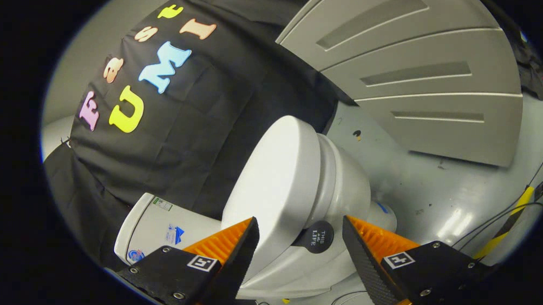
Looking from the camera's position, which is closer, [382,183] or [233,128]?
[382,183]

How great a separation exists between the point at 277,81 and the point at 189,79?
582mm

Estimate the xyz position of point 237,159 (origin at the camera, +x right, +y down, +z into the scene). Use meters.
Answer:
(-0.208, 0.048, 1.081)

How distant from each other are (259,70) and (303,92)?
335mm

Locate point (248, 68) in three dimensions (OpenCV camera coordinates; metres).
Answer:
(-0.169, -0.599, 1.004)

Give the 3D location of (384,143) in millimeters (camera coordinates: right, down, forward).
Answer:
(438, -38, 590)

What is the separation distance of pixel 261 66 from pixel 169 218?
105.4 cm

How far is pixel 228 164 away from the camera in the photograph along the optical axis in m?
1.079

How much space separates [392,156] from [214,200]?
105.4 cm

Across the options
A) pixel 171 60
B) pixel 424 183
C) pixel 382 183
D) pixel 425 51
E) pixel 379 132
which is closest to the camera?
pixel 425 51

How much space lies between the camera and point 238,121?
3.429 feet

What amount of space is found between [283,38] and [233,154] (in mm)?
882

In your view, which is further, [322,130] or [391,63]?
[322,130]

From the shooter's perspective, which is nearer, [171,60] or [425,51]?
[425,51]

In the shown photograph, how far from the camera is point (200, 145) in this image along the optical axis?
1.033 metres

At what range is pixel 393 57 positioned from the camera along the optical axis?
159 mm

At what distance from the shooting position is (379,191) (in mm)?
530

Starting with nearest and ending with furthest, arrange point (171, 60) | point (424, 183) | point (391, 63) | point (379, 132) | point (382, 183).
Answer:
1. point (391, 63)
2. point (424, 183)
3. point (382, 183)
4. point (379, 132)
5. point (171, 60)

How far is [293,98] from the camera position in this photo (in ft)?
3.516

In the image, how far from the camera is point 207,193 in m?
1.086

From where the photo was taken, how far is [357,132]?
2.512 ft

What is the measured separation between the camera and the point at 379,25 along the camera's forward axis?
0.405 ft

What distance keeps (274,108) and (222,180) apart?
2.015ft
